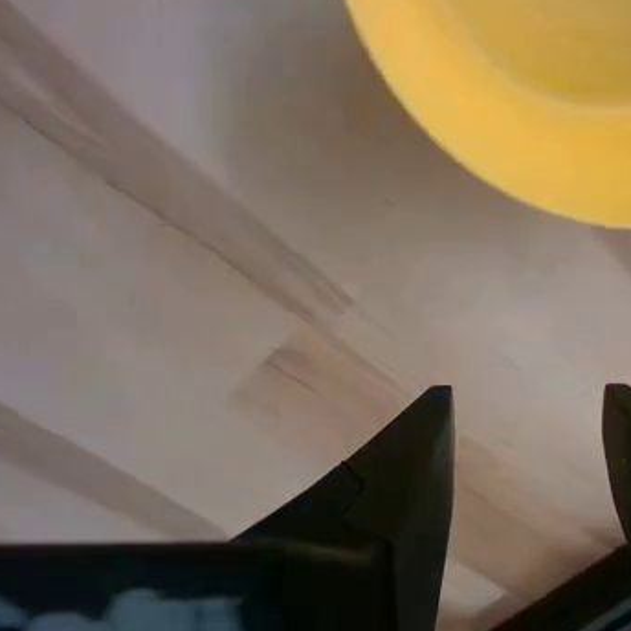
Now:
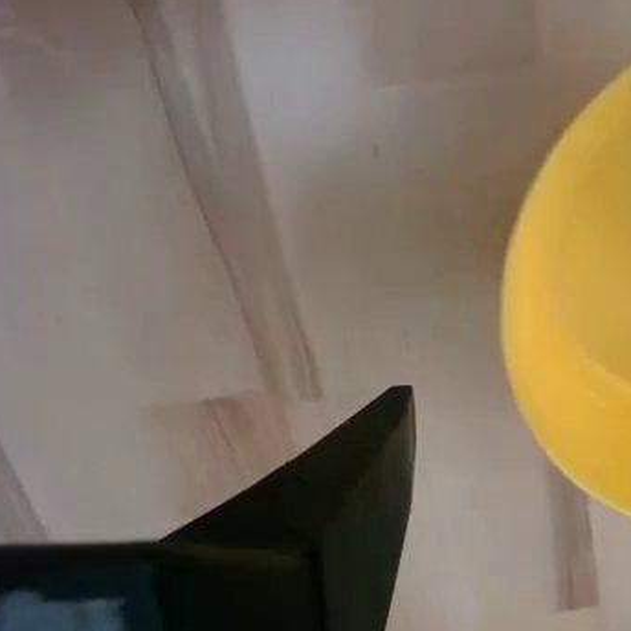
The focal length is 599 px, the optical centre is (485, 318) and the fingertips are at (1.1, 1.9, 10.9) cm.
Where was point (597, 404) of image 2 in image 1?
[618, 138]
